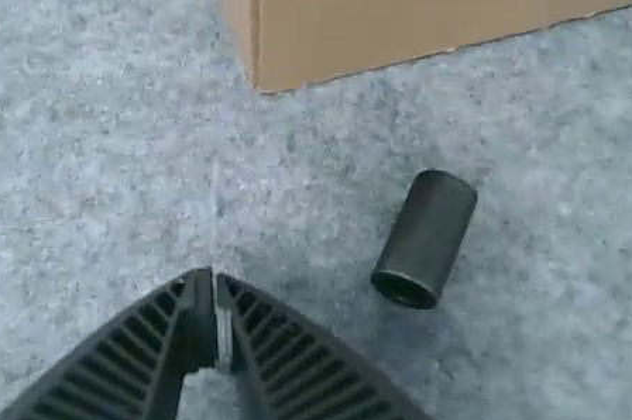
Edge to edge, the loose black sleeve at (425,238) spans 0.7 inches.
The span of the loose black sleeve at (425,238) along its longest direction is 1.5 inches.
